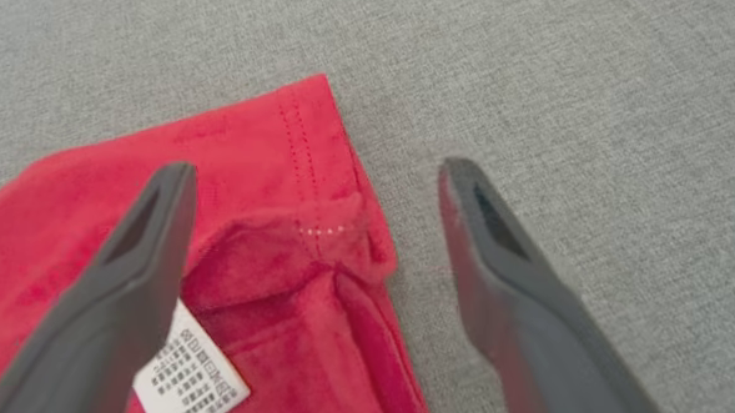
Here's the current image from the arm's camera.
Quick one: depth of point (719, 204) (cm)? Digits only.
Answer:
17.5
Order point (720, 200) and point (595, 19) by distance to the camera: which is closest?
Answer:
point (720, 200)
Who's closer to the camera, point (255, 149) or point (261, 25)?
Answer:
point (255, 149)
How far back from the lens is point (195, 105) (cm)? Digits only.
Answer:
23.0
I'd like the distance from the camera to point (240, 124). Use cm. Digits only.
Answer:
20.7
